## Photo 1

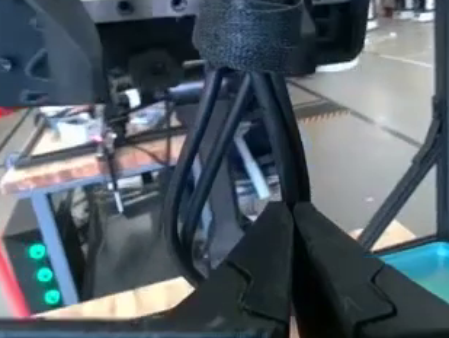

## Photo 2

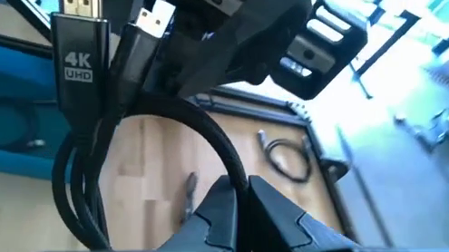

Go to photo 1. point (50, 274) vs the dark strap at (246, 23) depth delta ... 1996 mm
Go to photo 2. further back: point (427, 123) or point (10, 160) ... point (427, 123)
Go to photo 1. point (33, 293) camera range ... 2167 mm
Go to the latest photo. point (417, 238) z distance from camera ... 2041 mm
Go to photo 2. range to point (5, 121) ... 448 mm
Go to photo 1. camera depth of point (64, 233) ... 2000 mm
